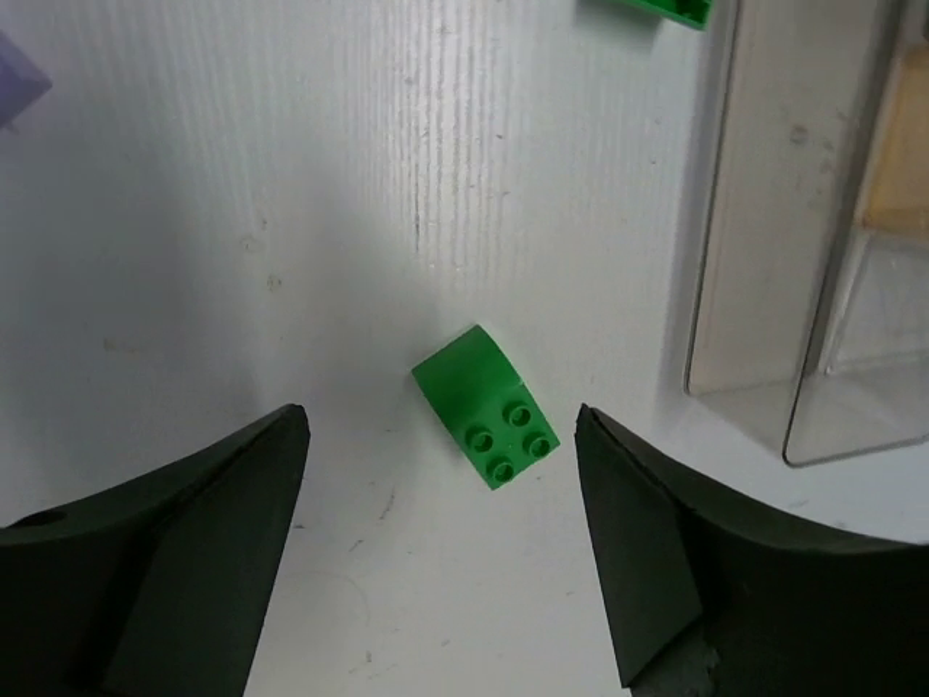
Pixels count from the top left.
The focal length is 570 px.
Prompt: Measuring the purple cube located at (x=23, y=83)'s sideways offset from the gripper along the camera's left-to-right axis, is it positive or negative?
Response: negative

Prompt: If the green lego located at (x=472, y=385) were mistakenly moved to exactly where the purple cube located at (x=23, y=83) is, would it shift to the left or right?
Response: left

